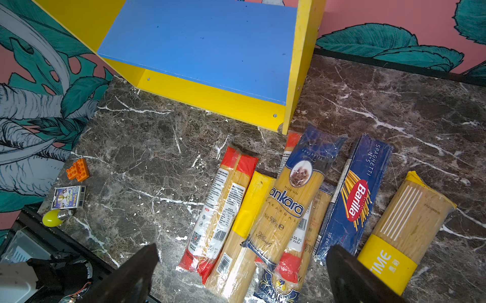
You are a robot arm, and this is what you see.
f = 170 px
Q: If a vertical line through the gripper splits the frame and I delete the piece holding the yellow-banded pack, is it the right or left piece that gets deleted?
[a] left
[b] right
A: [b]
Q: If a marble started at the yellow-banded pack and rolled straight toward the left edge of the photo, would it cross the photo's centre line?
[a] no
[b] yes
A: [b]
Q: With pixel x increasing to the right, is the image centre's x minus the Barilla box at (355, 199)'s x-coordinate positive or negative?
[a] positive
[b] negative
A: [b]
